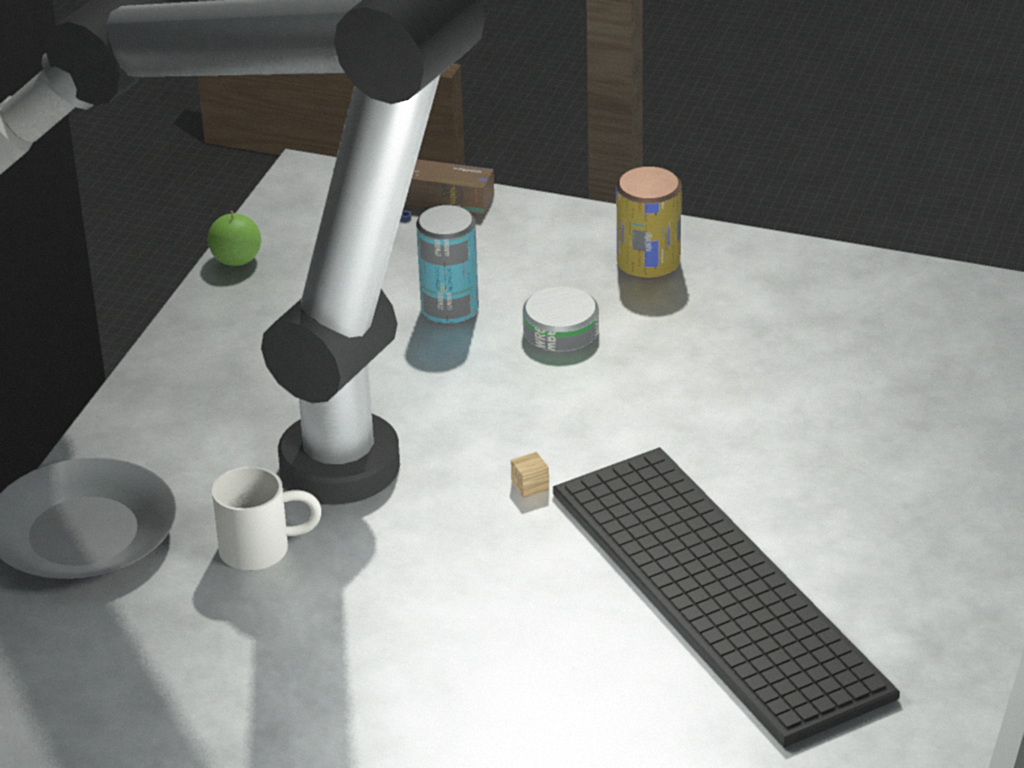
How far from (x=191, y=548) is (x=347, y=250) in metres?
0.366

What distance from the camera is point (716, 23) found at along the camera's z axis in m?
5.575

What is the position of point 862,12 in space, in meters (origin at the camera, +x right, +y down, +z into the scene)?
(0.707, -0.749, 5.595)

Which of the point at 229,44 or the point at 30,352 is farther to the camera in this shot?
the point at 30,352

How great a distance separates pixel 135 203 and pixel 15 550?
7.717ft

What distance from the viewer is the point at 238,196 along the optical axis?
510.3cm

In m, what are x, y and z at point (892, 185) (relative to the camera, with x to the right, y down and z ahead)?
(0.696, -0.363, 5.076)

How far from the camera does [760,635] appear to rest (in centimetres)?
266.3

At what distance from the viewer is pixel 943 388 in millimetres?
3001

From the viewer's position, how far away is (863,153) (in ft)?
16.950

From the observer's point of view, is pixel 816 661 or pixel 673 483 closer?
pixel 816 661

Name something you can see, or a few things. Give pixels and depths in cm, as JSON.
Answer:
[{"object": "cube", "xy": [530, 474], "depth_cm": 285.4}, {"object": "keyboard", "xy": [726, 597], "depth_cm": 270.9}]

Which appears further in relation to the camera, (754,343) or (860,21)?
(860,21)

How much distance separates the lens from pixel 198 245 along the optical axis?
4976 millimetres

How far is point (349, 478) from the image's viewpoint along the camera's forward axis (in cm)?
284.8

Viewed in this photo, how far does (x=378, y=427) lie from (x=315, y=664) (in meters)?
0.333

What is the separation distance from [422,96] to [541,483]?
0.497 m

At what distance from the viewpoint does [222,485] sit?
9.150 ft
